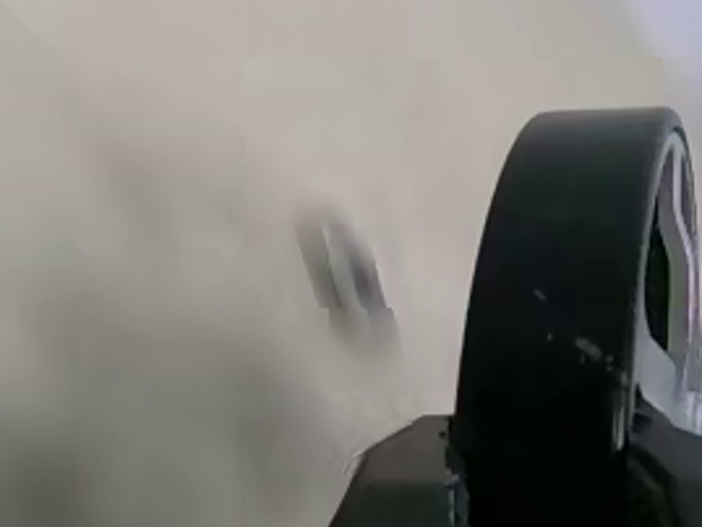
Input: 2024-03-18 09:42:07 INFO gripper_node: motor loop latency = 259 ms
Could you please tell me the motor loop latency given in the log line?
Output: The motor loop latency is 259 ms.
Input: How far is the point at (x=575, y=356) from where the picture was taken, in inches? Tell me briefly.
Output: Maybe 3.2 inches.
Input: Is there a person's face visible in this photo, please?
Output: No, there isn't.
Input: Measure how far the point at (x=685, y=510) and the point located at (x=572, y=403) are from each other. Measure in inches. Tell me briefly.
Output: About 0.5 inches apart.
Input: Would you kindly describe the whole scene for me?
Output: A black, curved, wheel-like part with light scuff marks and a silvery inside stands at the right, with dark angular pieces at its base. The rest of the view is a blurry beige and grey surface, with an indistinct grey streaked shape near the centre.
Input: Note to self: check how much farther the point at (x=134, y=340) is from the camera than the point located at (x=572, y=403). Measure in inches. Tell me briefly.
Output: The point at (x=134, y=340) is 2.5 inches farther back.
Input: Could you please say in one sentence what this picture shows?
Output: It shows a large black rounded part with a silvery inner section at the right, in front of a pale, blurry background with a small grey smudged shape near the middle.
